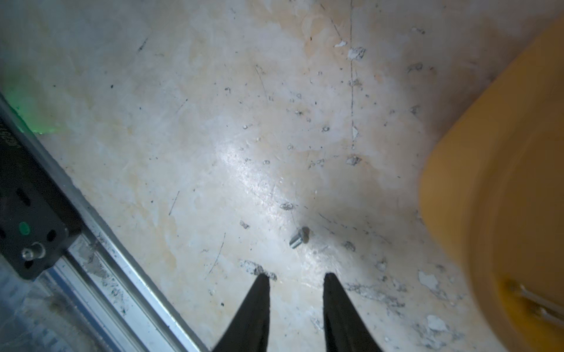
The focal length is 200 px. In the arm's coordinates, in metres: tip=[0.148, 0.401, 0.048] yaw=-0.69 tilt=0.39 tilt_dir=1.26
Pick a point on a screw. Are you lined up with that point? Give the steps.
Screw: pixel (300, 238)
Where the gripper would land: (294, 248)
Error right in the picture ≈ 0.004 m
Error up in the picture ≈ 0.008 m
Picture right, in the arm's axes = (cos(yaw), sin(yaw)) = (cos(-0.69), sin(-0.69)) = (0.771, -0.637)
Picture up, in the arm's axes = (-sin(yaw), cos(yaw)) = (0.637, 0.771)
Move = error right · picture right + error up · picture up = 0.004 · (0.771, -0.637) + 0.008 · (0.637, 0.771) = (0.008, 0.004) m
New position = tip + move = (0.148, 0.401) + (0.008, 0.004) = (0.156, 0.405) m
Length of the move = √(0.008² + 0.004²) = 0.009 m
Lined up (within 0.02 m)? 0.009 < 0.02, so yes
